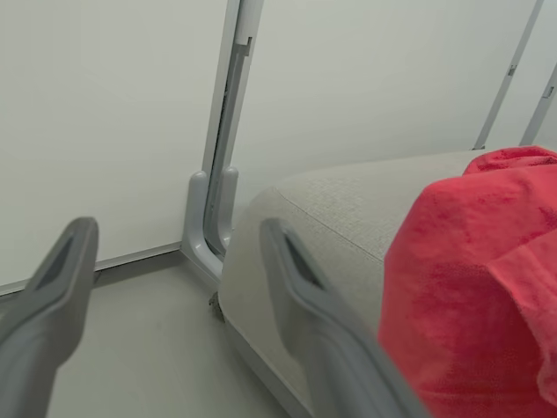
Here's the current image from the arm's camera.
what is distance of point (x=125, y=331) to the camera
~74.6 cm

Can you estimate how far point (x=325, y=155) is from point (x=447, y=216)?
~89.1 cm

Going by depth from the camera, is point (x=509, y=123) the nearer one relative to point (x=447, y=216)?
no

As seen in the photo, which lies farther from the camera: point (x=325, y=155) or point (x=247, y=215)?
point (x=325, y=155)

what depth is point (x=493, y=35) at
~132.9 cm

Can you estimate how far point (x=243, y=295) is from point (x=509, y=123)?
~125.5 cm

